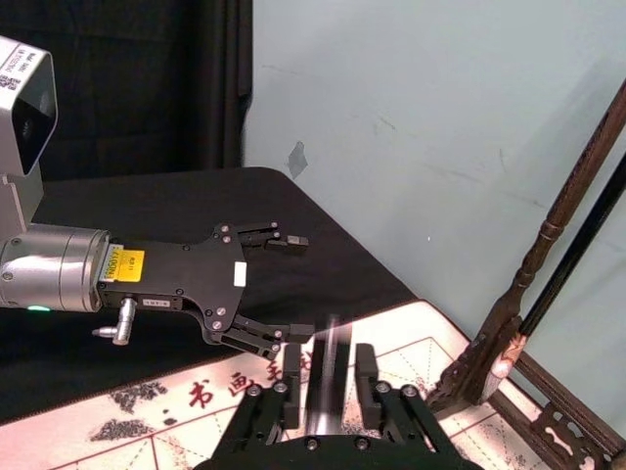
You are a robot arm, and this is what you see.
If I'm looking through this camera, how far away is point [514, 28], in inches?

approx. 14.9 inches

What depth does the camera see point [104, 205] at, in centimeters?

approx. 57.4 centimeters

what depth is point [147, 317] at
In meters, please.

approx. 0.398 meters

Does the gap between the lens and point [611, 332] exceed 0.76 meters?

no

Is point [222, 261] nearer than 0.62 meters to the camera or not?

yes

